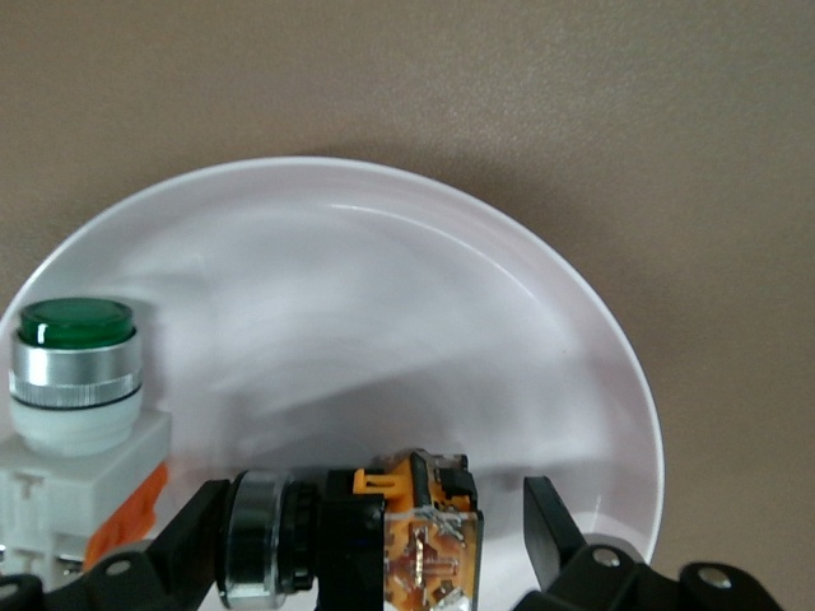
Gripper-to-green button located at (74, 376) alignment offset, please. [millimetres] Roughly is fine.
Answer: I'd say 68 millimetres to the left and 49 millimetres up.
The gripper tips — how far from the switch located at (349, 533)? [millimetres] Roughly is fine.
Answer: Around 37 millimetres to the switch located at (349, 533).
